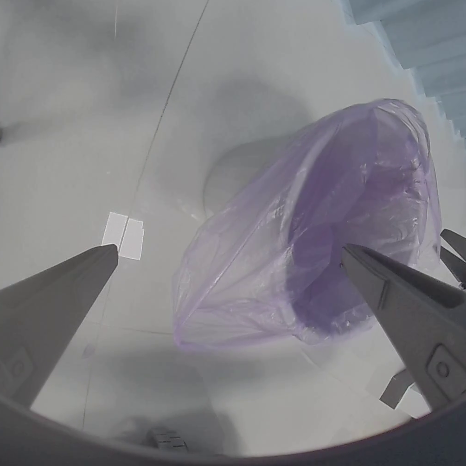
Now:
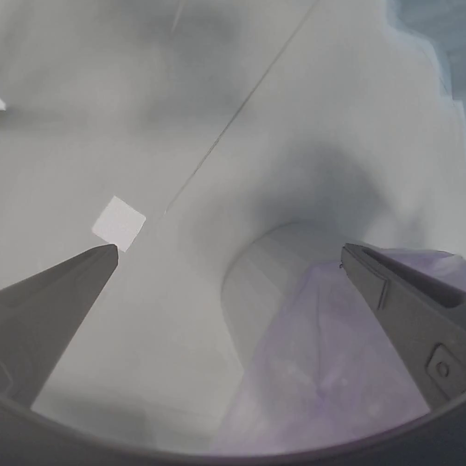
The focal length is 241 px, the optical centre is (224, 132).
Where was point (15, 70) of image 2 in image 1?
[11, 97]
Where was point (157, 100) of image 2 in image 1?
[118, 87]
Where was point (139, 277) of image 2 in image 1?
[142, 215]
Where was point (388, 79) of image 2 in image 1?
[292, 24]
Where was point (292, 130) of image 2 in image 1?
[219, 82]
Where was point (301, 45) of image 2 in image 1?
[210, 19]
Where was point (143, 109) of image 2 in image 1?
[109, 96]
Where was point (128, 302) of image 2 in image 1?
[139, 238]
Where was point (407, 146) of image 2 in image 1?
[324, 71]
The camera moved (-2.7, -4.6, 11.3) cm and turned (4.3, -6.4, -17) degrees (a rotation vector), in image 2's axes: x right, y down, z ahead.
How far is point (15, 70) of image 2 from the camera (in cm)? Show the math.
Same point in image 1: (11, 97)
Lens distortion: too large to triangulate
Estimated depth ≈ 20.3 cm
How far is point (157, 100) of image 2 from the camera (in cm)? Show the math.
Same point in image 1: (118, 87)
Lens distortion: too large to triangulate
Estimated depth ≈ 25.1 cm
